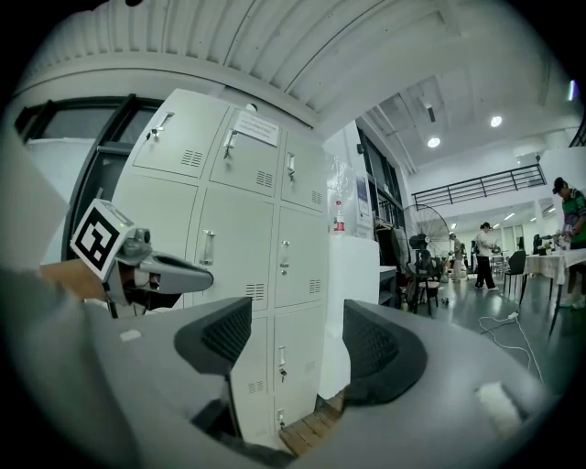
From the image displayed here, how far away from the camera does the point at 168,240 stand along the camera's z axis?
0.336 metres

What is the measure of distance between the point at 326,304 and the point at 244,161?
2.514ft

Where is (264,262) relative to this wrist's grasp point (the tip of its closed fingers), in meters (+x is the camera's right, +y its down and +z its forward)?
(-0.109, 0.056, 0.399)

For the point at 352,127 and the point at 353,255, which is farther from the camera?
the point at 352,127

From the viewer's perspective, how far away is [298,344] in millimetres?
535

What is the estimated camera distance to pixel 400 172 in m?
4.363

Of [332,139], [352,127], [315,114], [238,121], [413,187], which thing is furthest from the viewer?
[413,187]

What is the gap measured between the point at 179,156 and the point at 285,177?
17.14 inches

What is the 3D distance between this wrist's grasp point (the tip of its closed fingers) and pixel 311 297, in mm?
566

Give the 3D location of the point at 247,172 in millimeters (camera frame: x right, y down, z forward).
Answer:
(-189, -241, 510)

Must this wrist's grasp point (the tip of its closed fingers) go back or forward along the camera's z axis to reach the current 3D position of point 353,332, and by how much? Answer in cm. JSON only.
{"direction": "back", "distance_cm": 2.9}

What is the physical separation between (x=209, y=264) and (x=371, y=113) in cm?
492.6

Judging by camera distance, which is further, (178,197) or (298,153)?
(298,153)

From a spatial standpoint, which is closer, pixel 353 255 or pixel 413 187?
pixel 353 255

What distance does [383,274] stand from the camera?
3.833 ft

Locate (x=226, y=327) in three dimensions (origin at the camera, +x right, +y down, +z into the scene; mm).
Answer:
(-33, 46, 56)

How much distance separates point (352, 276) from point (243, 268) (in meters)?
0.571

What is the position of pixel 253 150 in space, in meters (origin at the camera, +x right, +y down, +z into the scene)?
(-0.182, -0.357, 0.534)

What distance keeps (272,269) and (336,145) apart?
1987 mm

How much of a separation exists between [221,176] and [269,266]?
381mm

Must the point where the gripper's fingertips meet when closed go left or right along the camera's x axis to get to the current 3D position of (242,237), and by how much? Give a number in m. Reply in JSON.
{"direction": "left", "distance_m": 0.180}

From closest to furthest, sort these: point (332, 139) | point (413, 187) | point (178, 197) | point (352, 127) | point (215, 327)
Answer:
point (215, 327)
point (178, 197)
point (332, 139)
point (352, 127)
point (413, 187)

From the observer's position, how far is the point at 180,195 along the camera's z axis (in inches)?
14.47

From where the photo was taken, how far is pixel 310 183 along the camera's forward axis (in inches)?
27.61

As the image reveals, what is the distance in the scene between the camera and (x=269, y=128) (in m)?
0.595

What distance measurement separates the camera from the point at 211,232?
41.5cm

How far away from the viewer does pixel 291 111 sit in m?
1.262
